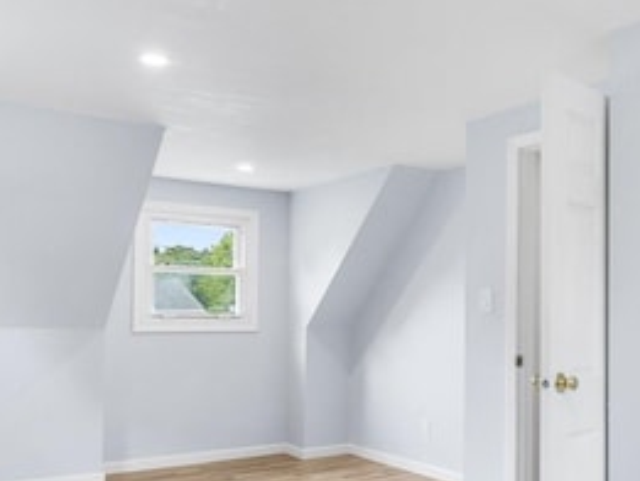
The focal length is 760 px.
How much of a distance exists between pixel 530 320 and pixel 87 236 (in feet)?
8.96

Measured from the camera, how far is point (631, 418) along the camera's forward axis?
2.64 meters

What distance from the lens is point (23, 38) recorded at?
319 centimetres

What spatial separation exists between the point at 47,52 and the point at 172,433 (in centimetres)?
355

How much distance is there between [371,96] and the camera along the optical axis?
151 inches

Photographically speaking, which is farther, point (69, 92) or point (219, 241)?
point (219, 241)

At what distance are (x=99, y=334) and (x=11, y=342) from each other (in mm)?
550

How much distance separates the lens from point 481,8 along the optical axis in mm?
2743

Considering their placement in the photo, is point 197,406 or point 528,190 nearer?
point 528,190

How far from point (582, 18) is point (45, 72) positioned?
233 centimetres

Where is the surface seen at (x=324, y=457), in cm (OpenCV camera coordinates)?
(5, 186, 634)

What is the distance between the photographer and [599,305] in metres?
2.77

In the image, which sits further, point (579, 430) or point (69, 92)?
point (69, 92)

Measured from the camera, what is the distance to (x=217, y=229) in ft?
21.3

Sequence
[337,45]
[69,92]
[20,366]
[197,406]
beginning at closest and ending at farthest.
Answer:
1. [337,45]
2. [69,92]
3. [20,366]
4. [197,406]

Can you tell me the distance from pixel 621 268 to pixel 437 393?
306cm

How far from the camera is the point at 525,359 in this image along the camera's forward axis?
3918mm

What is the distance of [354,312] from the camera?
21.5 ft

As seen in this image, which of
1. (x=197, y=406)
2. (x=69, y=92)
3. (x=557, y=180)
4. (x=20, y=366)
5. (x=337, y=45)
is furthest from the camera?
(x=197, y=406)

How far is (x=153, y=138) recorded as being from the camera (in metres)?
4.59

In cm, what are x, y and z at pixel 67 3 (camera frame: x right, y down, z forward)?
(-86, -80, 283)

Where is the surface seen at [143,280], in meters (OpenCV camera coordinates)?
(-1.35, 0.34, 6.07)

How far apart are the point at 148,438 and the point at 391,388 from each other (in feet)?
6.42
